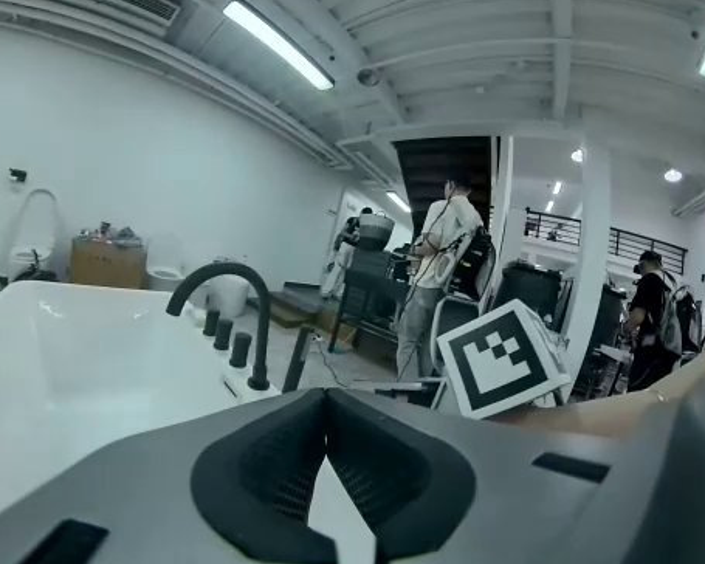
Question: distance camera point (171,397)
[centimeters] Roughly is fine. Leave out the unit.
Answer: 87

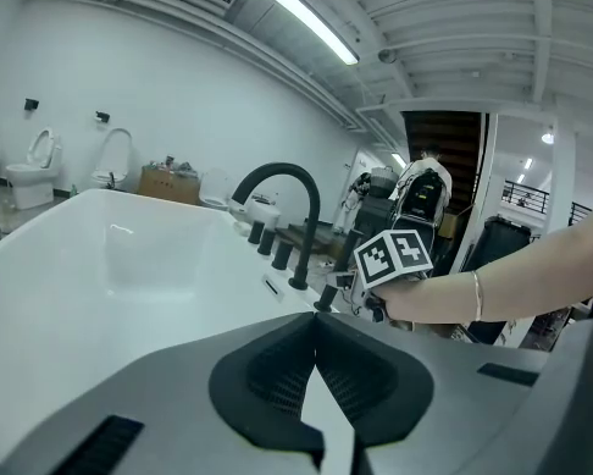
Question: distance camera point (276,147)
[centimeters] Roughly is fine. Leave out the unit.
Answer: 355

